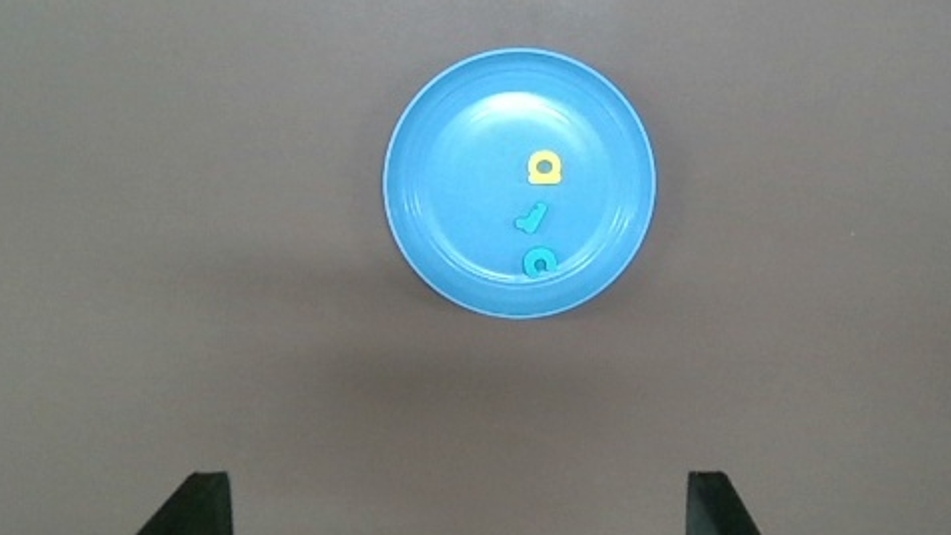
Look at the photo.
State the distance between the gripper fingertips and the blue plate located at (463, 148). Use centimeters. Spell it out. forty-two centimetres
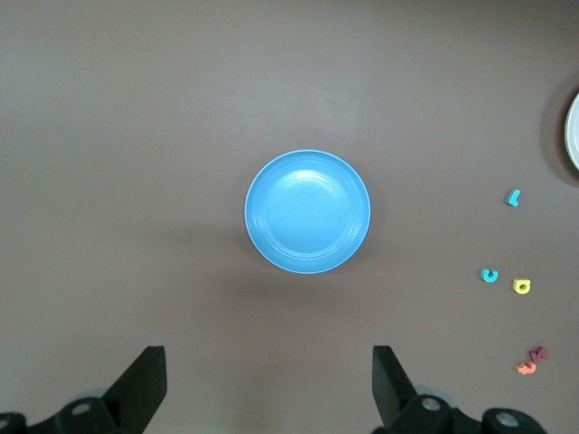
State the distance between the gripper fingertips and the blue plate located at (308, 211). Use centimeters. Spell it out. forty-one centimetres
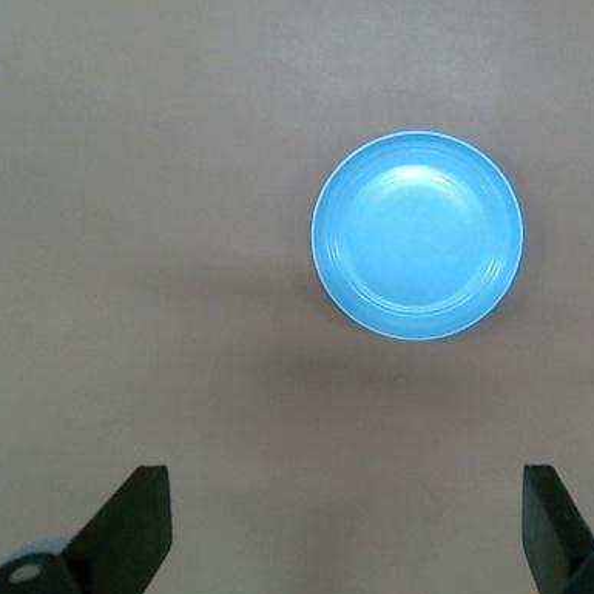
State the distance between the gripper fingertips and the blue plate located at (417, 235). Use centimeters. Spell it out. forty-two centimetres
